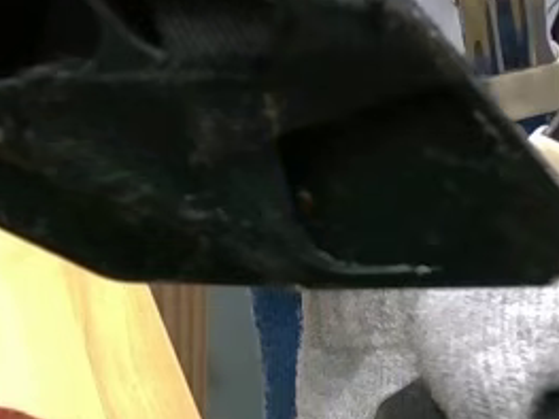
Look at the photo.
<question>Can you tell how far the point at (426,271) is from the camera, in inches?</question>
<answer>2.3in</answer>
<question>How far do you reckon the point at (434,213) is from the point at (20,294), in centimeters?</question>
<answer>31.8cm</answer>
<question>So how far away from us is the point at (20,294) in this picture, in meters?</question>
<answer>0.352m</answer>
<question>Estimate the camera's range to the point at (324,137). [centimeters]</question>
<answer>5.7cm</answer>
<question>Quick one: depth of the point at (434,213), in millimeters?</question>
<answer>57mm</answer>
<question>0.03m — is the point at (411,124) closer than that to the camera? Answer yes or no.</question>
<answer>no</answer>
